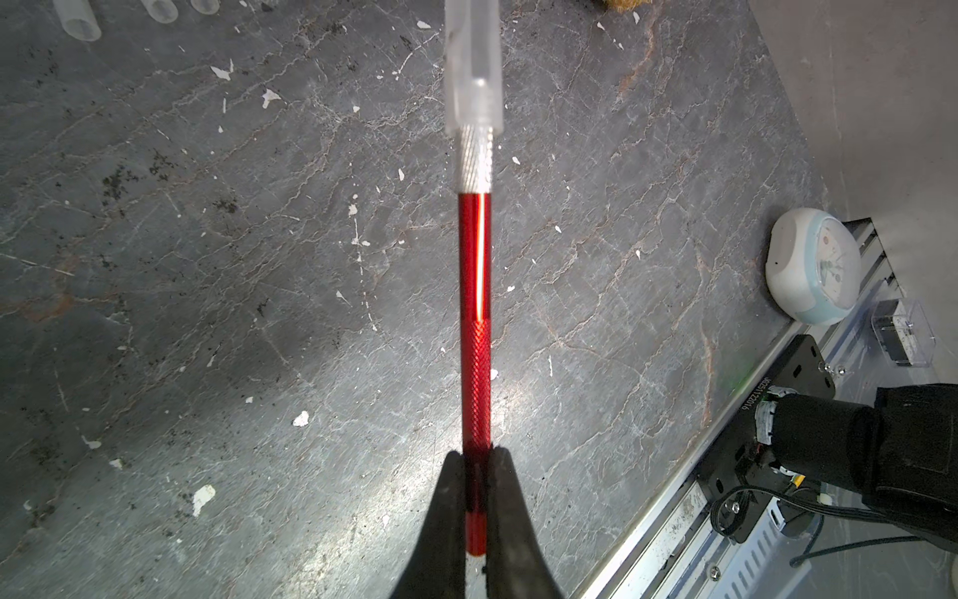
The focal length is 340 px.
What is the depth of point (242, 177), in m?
0.18
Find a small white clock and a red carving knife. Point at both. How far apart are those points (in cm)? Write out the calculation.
Small white clock: at (814, 264), depth ≈ 30.7 cm
Red carving knife: at (476, 332), depth ≈ 7.5 cm
Difference across the image ≈ 31.0 cm
Depth difference = 30.7 - 7.5 = 23.2 cm
Straight-line distance = √(difference across the image² + depth difference²) = √(31.0² + 23.2²) = 38.7 cm
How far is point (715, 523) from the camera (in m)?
0.27
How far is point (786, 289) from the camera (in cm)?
31.8
